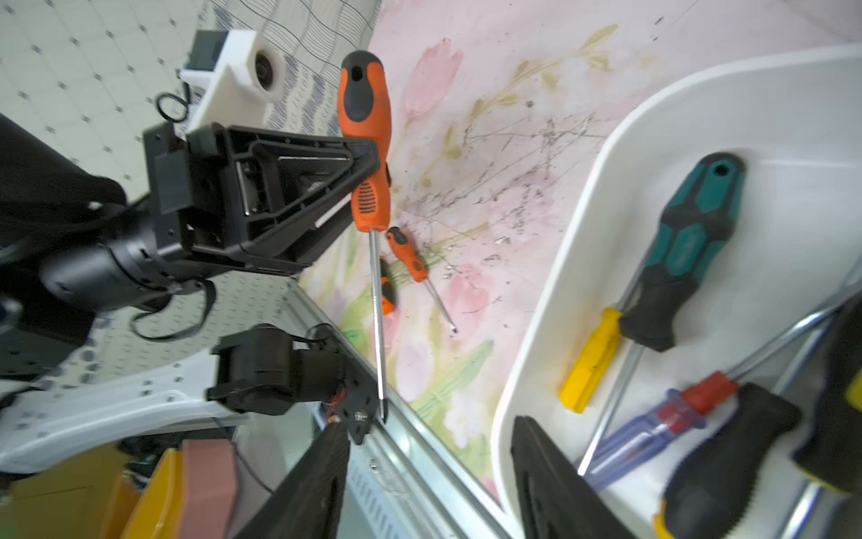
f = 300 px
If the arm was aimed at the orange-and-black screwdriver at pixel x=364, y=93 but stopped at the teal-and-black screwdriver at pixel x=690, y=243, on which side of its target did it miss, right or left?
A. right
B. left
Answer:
A. right
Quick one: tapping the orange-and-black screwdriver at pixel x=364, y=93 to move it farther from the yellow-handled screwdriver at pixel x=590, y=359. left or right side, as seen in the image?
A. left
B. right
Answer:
B. right
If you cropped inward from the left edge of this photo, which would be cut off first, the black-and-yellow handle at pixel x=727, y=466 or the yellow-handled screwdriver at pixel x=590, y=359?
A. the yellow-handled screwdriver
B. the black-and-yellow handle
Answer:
A. the yellow-handled screwdriver
